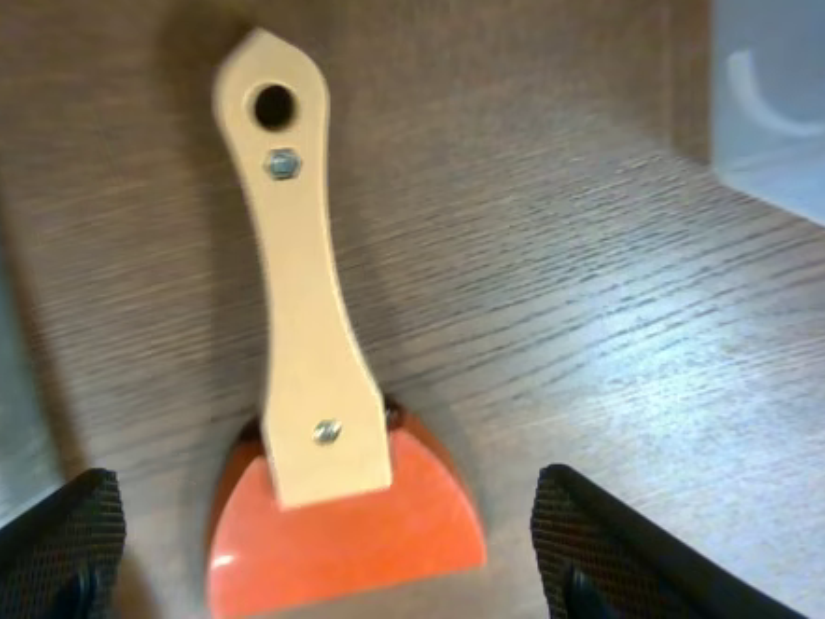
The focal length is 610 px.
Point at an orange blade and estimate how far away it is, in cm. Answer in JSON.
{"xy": [381, 537], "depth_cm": 19.4}
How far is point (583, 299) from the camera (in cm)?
18.5
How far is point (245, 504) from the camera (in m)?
0.18
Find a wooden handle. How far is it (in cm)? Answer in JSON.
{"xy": [323, 403], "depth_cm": 16.6}
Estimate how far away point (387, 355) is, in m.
0.18
